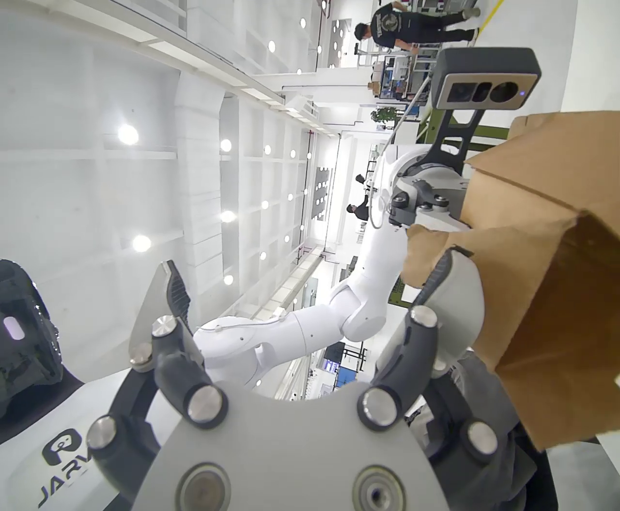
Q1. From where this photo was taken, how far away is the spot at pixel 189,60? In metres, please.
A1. 3.414 m.

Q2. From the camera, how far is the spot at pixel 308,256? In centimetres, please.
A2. 637.2 cm.

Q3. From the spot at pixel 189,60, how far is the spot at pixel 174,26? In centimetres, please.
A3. 55.4 cm.

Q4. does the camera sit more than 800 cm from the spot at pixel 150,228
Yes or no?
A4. No.

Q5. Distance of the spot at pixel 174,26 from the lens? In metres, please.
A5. 3.299 m.

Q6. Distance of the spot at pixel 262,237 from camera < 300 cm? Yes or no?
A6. No.

